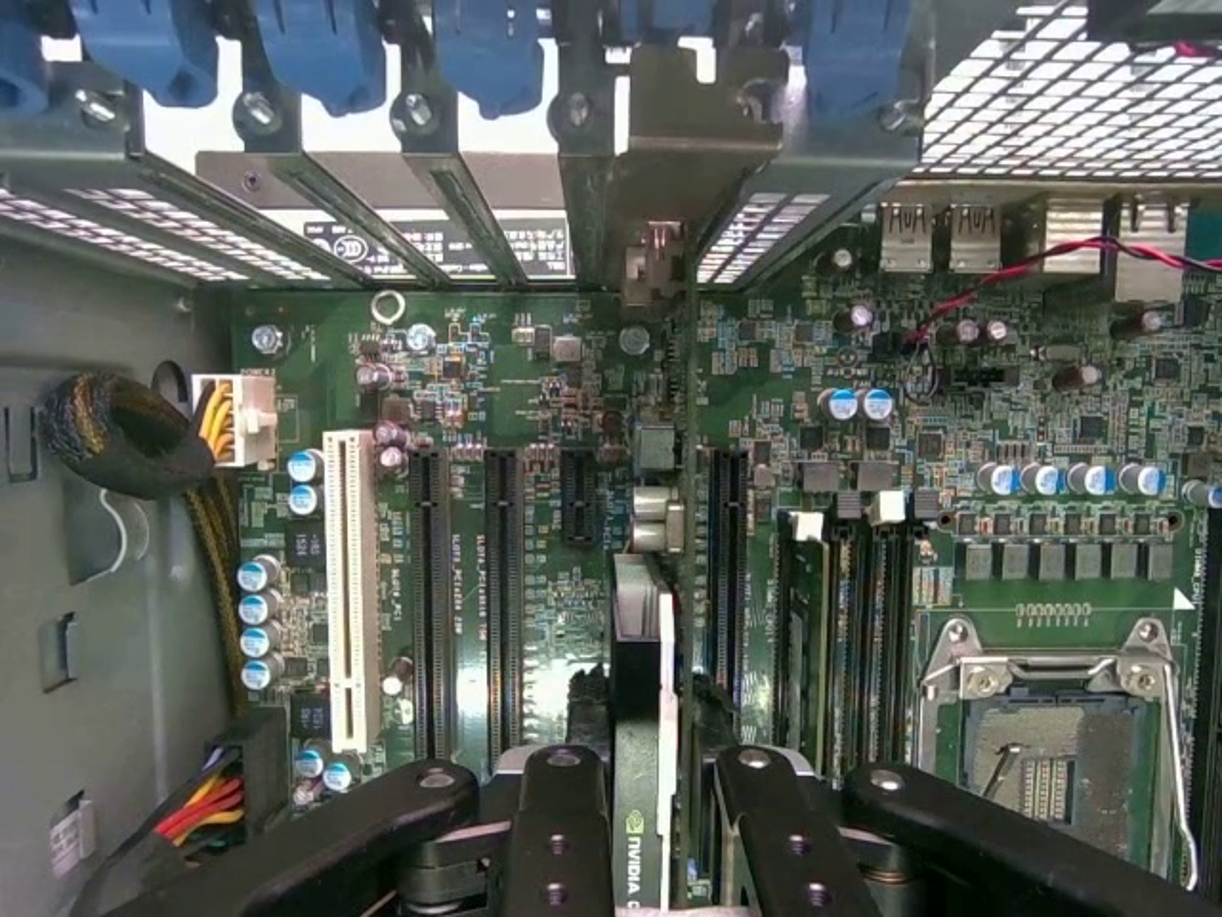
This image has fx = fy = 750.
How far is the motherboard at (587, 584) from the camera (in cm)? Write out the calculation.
Physical size ≈ 27.1 cm
Edge pixels: (246, 594), (1206, 567)
Apparent size = √((1206 − 246)² + (594 − 567)²) = 960 px
Depth = focal length × physical size ÷ apparent size = 750 × 27.1 ÷ 960 = 21.2 cm
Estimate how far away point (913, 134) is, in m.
0.097
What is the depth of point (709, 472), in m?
0.208
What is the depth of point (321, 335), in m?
0.205
